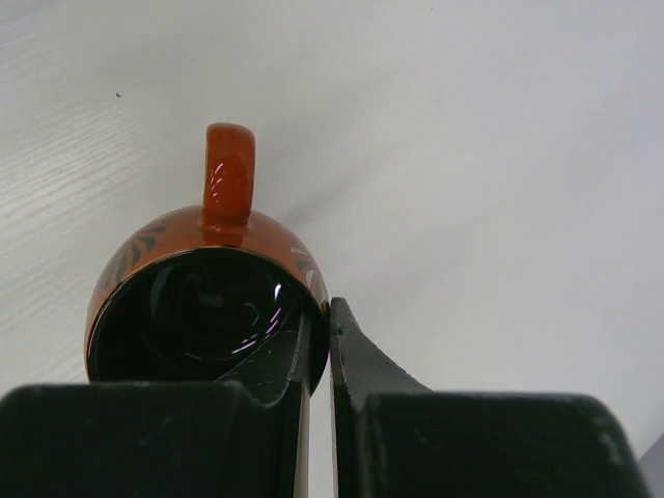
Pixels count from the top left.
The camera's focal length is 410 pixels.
### i need the depth for the spot at pixel 8,321
19.3 cm

### Please report the distance between the lens and the spot at pixel 277,135.
22.9 cm

### What's the camera's distance to the spot at pixel 60,305?
20.0 cm

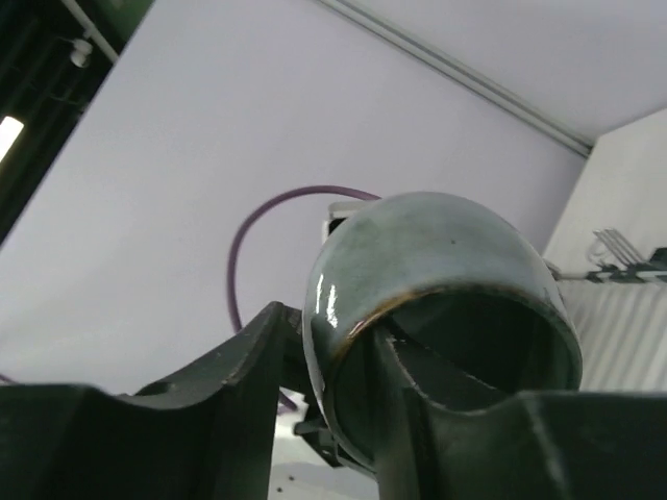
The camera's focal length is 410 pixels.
### i need the depth for the spot at pixel 168,117
80.6 cm

### Please report the distance between the lens and the spot at pixel 126,245.
79.1 cm

### What's the camera's distance to the spot at pixel 520,177?
86.9 cm

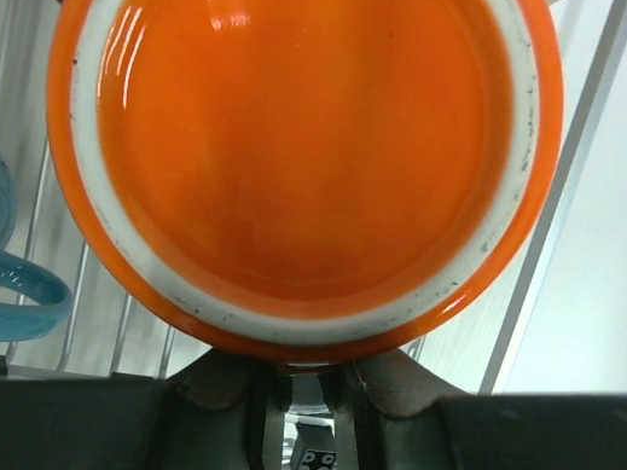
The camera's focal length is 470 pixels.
### i need the depth for the spot at pixel 35,210
24.8 cm

### Please report the distance between the lens and the spot at pixel 283,65.
8.9 cm

### What's the camera's distance to the spot at pixel 483,34?
8.2 cm

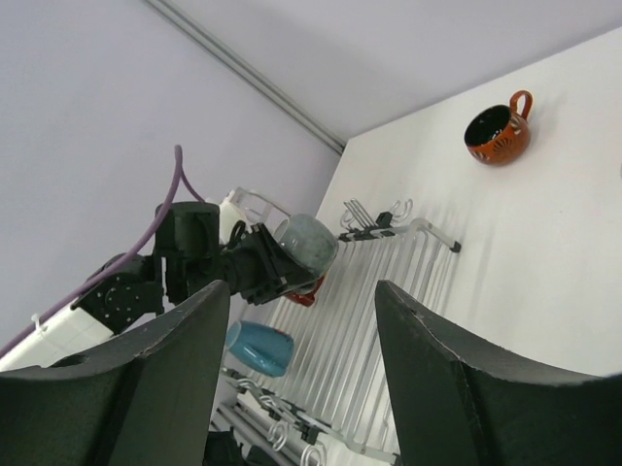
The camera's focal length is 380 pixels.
### i need the depth for the spot at pixel 555,246
44.3 cm

### Please report the distance between the lens and the spot at pixel 571,33.
56.5 cm

### What's the camera's distance to the spot at pixel 583,259?
41.1 cm

